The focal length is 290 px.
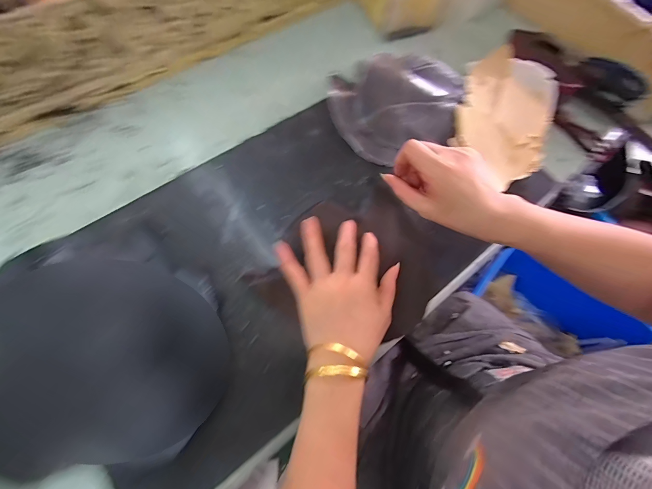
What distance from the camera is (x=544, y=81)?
0.44 meters

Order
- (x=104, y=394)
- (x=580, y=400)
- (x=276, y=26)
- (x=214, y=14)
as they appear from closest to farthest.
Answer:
1. (x=580, y=400)
2. (x=104, y=394)
3. (x=214, y=14)
4. (x=276, y=26)

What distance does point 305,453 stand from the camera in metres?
0.22

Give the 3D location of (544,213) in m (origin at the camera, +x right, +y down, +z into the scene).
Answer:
(0.212, -0.030, 0.285)

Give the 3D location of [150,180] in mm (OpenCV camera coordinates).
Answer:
(-229, -83, 381)

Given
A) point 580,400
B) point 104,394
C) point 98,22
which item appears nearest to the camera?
point 580,400

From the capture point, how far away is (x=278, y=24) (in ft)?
1.72

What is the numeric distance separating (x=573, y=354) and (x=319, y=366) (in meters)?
0.92

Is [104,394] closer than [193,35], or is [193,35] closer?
[104,394]

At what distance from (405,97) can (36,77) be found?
0.48m

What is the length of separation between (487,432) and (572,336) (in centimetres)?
86.2

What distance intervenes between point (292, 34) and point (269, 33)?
0.04 meters

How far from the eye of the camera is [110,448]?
0.821 ft

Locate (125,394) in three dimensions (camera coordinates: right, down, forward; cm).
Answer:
(-18.6, 13.9, 27.2)

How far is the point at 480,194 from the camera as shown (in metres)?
0.26

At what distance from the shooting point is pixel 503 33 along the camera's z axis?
53.9 cm

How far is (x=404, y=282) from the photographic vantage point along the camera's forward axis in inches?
13.13

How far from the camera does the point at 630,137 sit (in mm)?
459

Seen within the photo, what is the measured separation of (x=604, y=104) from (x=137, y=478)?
2.515ft

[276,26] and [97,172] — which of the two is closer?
[97,172]

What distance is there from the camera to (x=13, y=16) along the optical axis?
1.050ft

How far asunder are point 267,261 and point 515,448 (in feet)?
0.83

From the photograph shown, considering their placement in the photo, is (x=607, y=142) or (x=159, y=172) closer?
(x=159, y=172)
